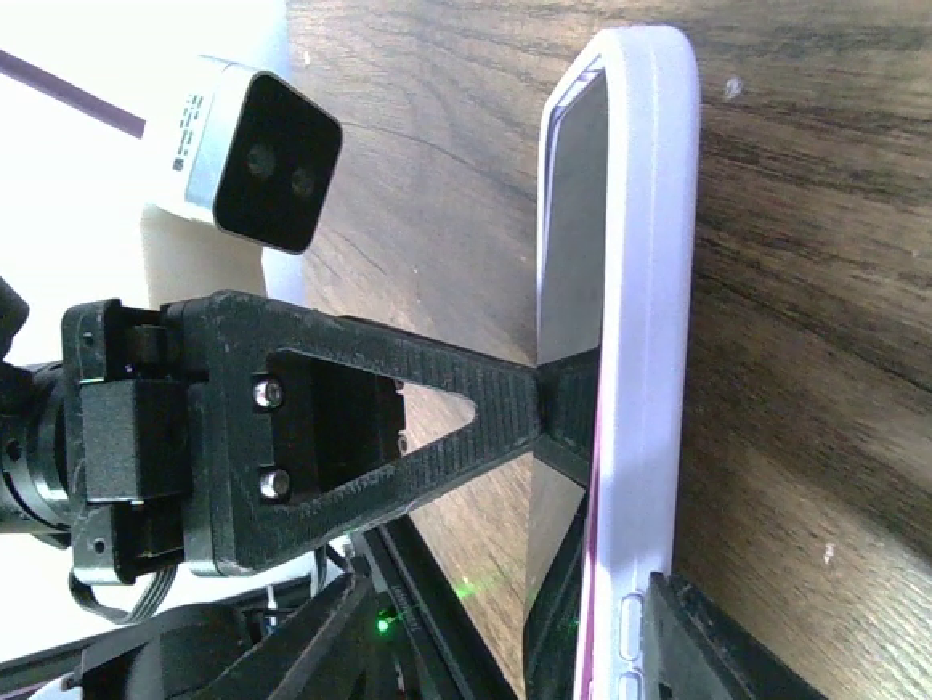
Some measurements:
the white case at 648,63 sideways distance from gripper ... Right: 21 mm
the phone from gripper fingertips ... 77 mm
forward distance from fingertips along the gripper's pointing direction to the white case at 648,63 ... 39 mm
